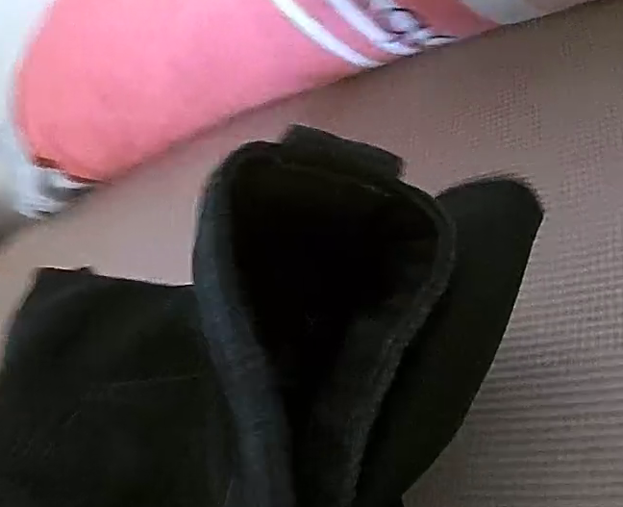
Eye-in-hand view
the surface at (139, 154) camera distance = 17 in
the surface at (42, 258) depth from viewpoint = 20 in
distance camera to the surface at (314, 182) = 4 in
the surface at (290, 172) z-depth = 4 in
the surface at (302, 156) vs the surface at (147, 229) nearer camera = The surface at (302, 156)
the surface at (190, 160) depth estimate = 16 in
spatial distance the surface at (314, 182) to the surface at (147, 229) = 12 in
